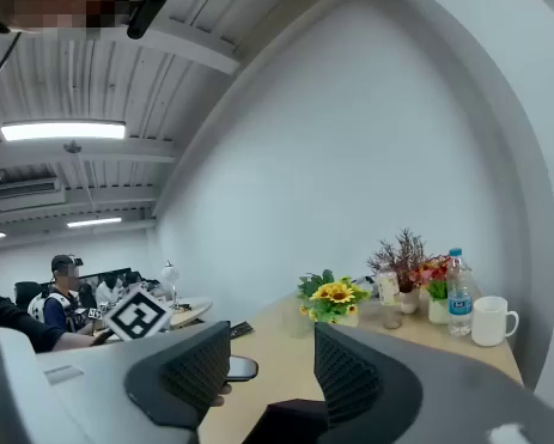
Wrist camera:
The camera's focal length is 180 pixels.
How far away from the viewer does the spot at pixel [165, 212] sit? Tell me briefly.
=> The distance from the camera to the spot at pixel [165, 212] is 3.18 m.
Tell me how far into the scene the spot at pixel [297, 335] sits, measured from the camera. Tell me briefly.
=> Relative to the camera, the spot at pixel [297, 335] sits at a depth of 0.57 m.
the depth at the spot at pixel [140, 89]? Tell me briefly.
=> The estimated depth of the spot at pixel [140, 89] from the camera is 1.44 m.
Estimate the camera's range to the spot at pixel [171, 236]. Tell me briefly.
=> The spot at pixel [171, 236] lies at roughly 3.06 m from the camera.
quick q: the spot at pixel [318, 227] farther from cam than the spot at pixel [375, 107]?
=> Yes.
